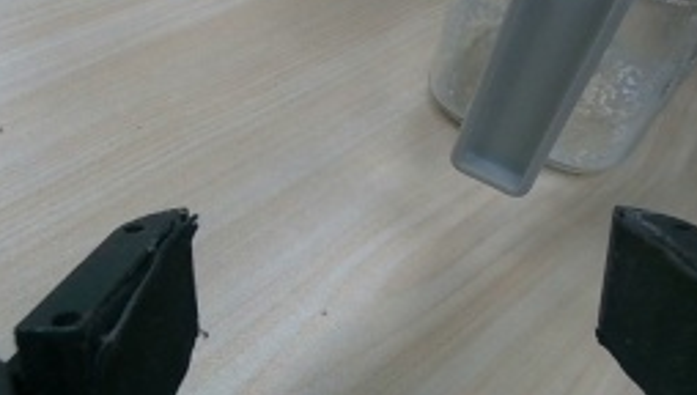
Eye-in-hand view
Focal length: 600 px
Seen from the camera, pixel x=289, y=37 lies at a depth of 0.220 m.
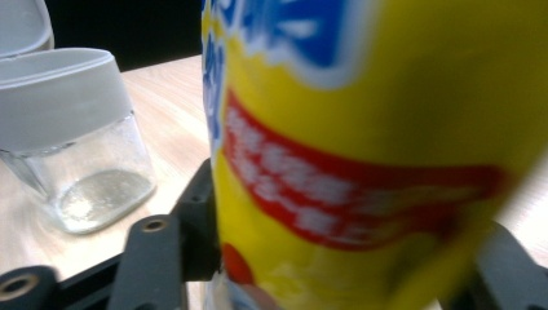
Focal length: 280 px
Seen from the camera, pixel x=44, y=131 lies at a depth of 0.147 m.
